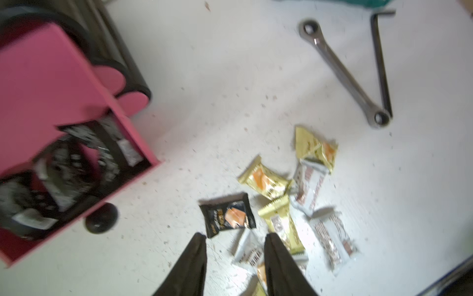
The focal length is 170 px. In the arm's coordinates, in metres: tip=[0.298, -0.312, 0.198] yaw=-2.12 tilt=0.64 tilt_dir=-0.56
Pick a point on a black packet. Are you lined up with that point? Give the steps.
Black packet: pixel (227, 213)
Spot straight below the gripper: (234, 200)
Error right in the picture: about -0.012 m
Error up in the picture: about -0.018 m
Picture right, in the arm's axes = (cos(yaw), sin(yaw)) = (cos(-2.12), sin(-2.12)) = (-0.522, -0.853)
Picture up, in the arm's axes = (-sin(yaw), cos(yaw)) = (0.853, -0.522)
Move = error right * picture right + error up * picture up = -0.012 * (-0.522, -0.853) + (-0.018) * (0.853, -0.522) = (-0.009, 0.020) m
Target = tip + move = (0.298, -0.312) + (-0.009, 0.020) = (0.289, -0.292) m
Length of the move = sqrt((-0.009)^2 + 0.020^2) = 0.022 m
Lined up (within 0.02 m)? 0.022 >= 0.02, so no
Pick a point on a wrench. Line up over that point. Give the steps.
Wrench: pixel (378, 117)
Spot straight below the gripper: (234, 200)
Error right in the picture: about 0.252 m
Error up in the picture: about 0.131 m
Picture right, in the arm's axes = (cos(yaw), sin(yaw)) = (cos(-2.12), sin(-2.12)) = (-0.522, -0.853)
Picture up, in the arm's axes = (-sin(yaw), cos(yaw)) = (0.853, -0.522)
Move = error right * picture right + error up * picture up = 0.252 * (-0.522, -0.853) + 0.131 * (0.853, -0.522) = (-0.020, -0.283) m
Target = tip + move = (0.298, -0.312) + (-0.020, -0.283) = (0.278, -0.595) m
Length of the move = sqrt((-0.020)^2 + (-0.283)^2) = 0.284 m
Lined up already (within 0.02 m)? 0.284 >= 0.02, so no
